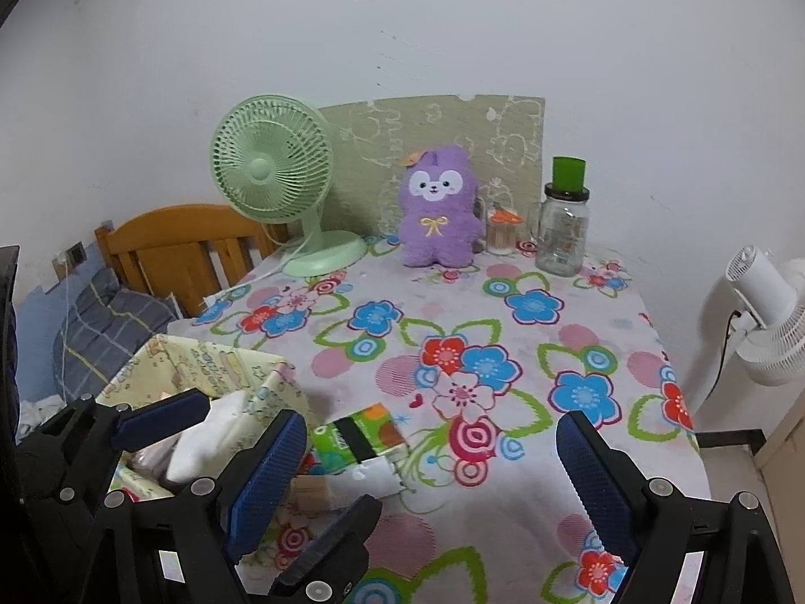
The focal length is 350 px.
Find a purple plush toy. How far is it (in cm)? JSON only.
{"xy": [440, 227], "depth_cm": 54.6}
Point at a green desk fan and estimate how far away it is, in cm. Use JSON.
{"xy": [271, 151], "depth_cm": 42.6}
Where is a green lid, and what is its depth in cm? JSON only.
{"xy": [566, 169], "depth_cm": 45.0}
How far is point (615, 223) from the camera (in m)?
0.598
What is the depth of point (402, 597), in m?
0.188
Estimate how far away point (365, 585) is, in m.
0.196
